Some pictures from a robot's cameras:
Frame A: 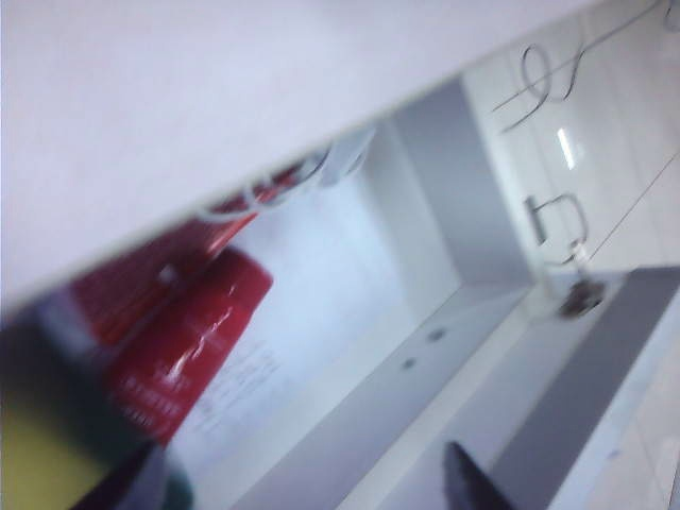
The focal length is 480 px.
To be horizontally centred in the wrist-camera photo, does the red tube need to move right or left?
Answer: right
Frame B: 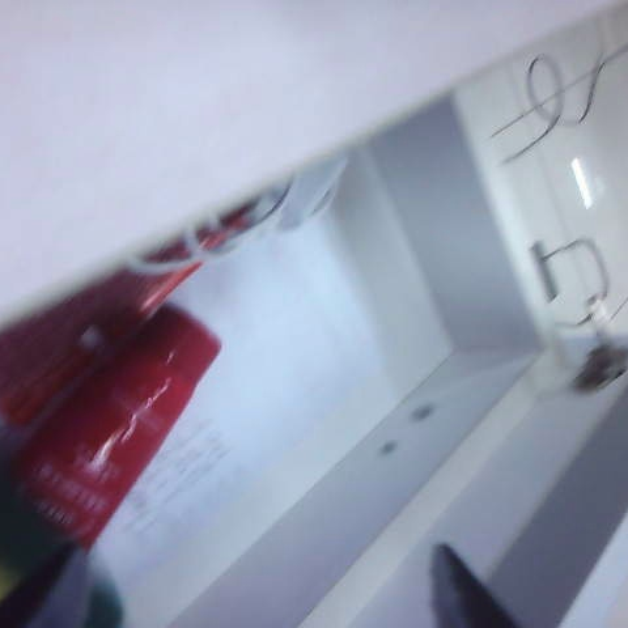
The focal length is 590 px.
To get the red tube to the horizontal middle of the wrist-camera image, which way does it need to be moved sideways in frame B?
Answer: right
